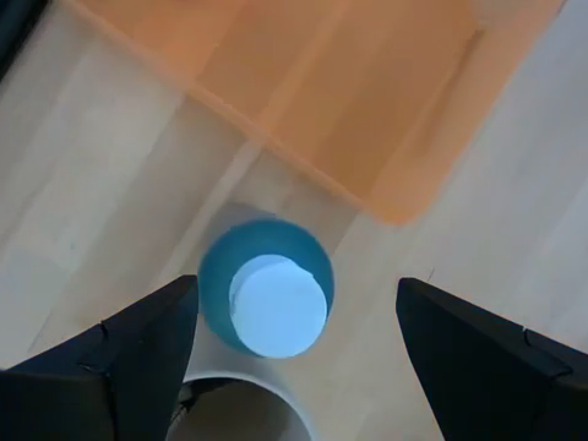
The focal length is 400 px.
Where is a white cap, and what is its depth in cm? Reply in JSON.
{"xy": [276, 294], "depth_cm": 11.1}
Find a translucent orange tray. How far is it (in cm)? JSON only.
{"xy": [360, 81], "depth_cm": 26.9}
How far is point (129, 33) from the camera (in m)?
0.248
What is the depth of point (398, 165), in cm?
27.8
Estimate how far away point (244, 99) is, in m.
0.261
